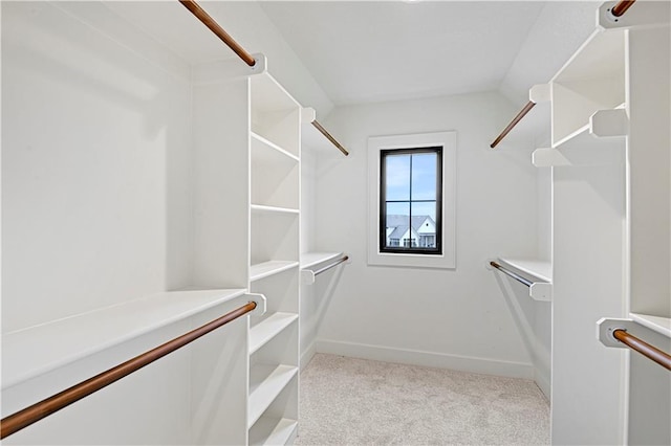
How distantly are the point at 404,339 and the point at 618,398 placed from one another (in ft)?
5.29

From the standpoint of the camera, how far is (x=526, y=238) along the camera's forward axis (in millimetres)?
2467

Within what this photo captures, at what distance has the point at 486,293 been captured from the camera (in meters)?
2.55

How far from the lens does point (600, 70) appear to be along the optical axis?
1.28 metres

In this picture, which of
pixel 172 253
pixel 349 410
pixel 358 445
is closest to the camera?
pixel 172 253

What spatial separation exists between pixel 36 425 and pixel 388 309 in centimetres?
234

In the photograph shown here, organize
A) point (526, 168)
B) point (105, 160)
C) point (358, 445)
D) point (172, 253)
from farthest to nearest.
point (526, 168) → point (358, 445) → point (172, 253) → point (105, 160)

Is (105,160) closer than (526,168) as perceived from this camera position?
Yes

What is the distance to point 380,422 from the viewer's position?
6.17ft

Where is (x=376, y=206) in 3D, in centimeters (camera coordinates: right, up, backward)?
(37, 15, -280)

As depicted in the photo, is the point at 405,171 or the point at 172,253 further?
the point at 405,171

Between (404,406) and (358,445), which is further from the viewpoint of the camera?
(404,406)

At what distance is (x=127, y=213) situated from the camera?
3.55 ft

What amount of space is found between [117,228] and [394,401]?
1.95 meters

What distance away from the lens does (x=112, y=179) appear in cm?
103

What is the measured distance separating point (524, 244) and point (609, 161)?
131cm

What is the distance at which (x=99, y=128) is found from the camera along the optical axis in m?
0.98

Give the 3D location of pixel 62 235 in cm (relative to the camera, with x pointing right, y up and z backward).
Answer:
(-77, -3, -88)

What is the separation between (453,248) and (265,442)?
193 centimetres

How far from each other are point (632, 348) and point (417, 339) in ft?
6.50

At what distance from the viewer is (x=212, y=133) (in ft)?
4.36

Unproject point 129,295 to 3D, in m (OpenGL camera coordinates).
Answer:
(-0.72, -0.26, -1.09)

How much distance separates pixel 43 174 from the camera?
828mm
